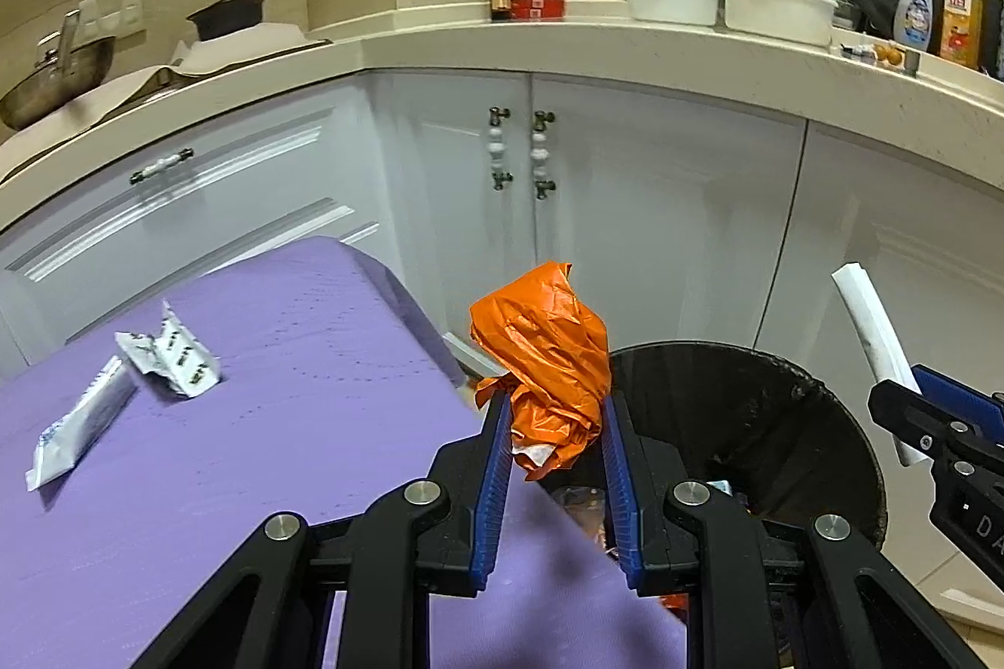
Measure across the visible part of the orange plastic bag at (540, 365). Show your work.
True size ≈ 5.1 cm
Edges: (499, 289), (585, 447)
Size in pixels = √((585 − 499)² + (447 − 289)²) = 180 px
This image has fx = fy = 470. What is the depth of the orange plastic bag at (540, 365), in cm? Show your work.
Depth = focal length × true size ÷ size in pixels = 470 × 5.1 ÷ 180 = 13.3 cm
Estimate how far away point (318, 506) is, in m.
0.18
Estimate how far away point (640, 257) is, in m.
0.58
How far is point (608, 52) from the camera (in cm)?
43.8
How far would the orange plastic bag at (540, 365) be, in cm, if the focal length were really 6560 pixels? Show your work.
Depth = focal length × true size ÷ size in pixels = 6560 × 5.1 ÷ 180 = 185.9 cm
